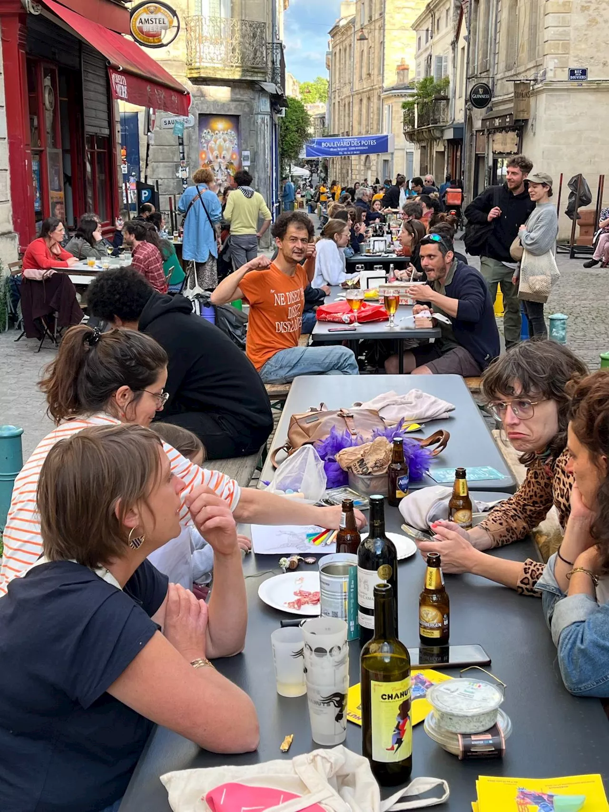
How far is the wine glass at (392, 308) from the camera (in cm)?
676.2
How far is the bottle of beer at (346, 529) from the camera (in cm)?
260.0
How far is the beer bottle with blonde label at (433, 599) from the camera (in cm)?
224.2
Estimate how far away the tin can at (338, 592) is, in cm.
219.9
